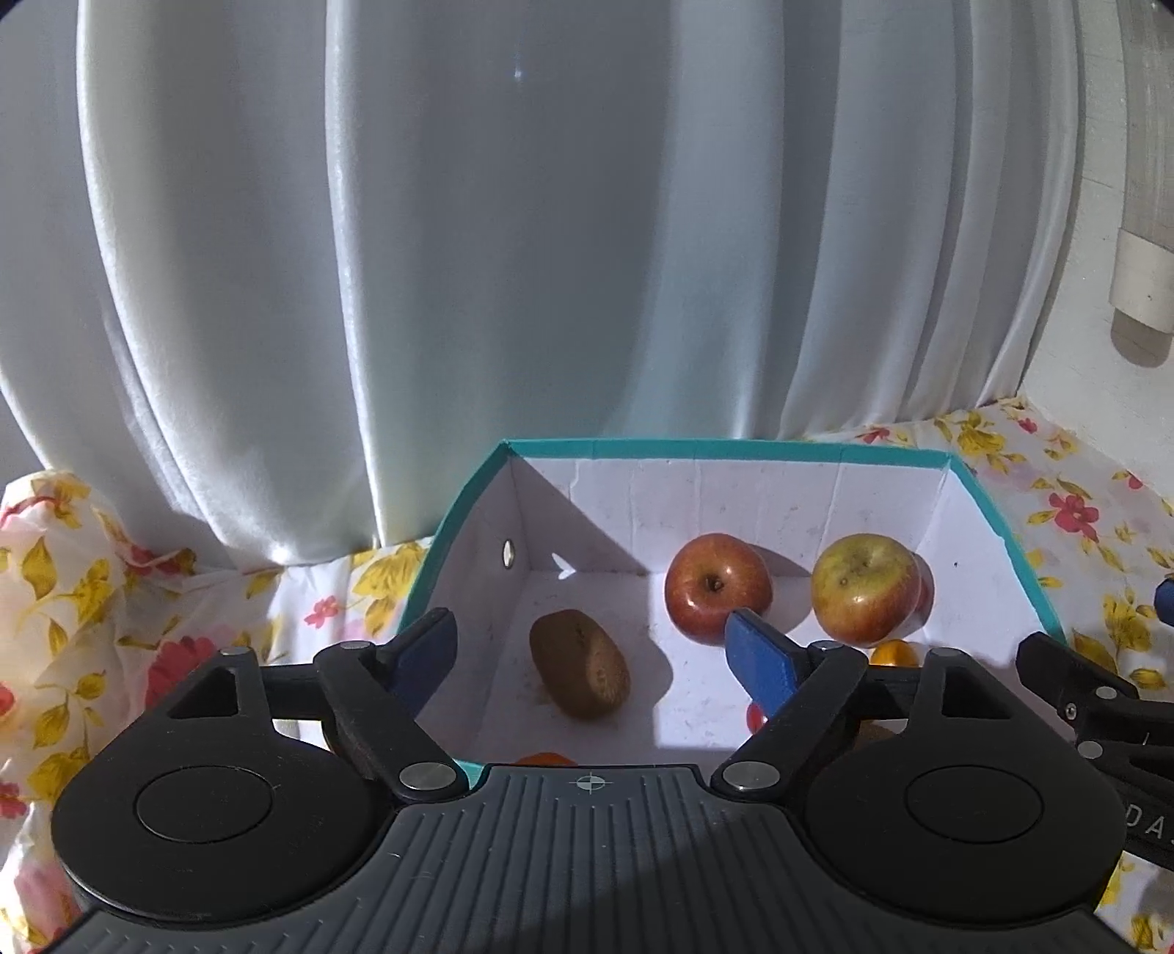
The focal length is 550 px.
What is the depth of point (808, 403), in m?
0.464
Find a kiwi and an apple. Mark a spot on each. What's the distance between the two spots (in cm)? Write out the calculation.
Kiwi: pixel (580, 667), depth ≈ 27.7 cm
Apple: pixel (715, 574), depth ≈ 30.3 cm
Difference in the image plane ≈ 8.8 cm
Depth difference = 30.3 − 27.7 = 2.6 cm
Total distance = √(difference in the image plane² + depth difference²) = √(8.8² + 2.6²) = 9.2 cm
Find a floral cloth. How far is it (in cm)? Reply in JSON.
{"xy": [128, 614], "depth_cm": 32.0}
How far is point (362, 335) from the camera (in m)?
0.301
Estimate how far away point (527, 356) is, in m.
0.370
